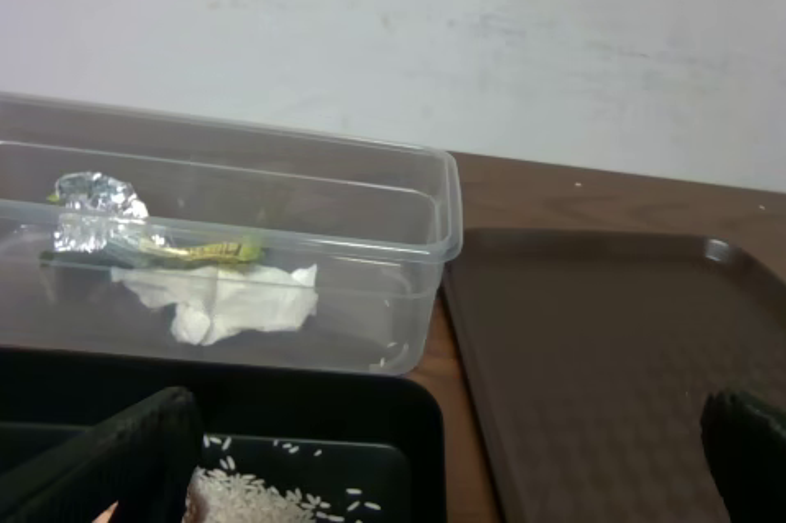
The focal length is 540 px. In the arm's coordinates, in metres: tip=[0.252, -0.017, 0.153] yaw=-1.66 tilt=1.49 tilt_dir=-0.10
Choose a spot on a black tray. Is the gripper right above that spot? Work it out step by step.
Black tray: pixel (13, 399)
Spot straight below the gripper: below the image
Error right in the image ~ -0.185 m
Error up in the image ~ 0.108 m
Image right, in the arm's axes = (cos(yaw), sin(yaw)) = (cos(-1.66), sin(-1.66)) = (-0.089, -0.996)
Image up, in the arm's axes = (-sin(yaw), cos(yaw)) = (0.996, -0.089)
Move = error right * image right + error up * image up = -0.185 * (-0.089, -0.996) + 0.108 * (0.996, -0.089) = (0.124, 0.175) m
Target = tip + move = (0.252, -0.017) + (0.124, 0.175) = (0.376, 0.158) m
Length of the move = sqrt(0.124**2 + 0.175**2) = 0.214 m
Lined up (within 0.02 m)? 0.214 >= 0.02, so no
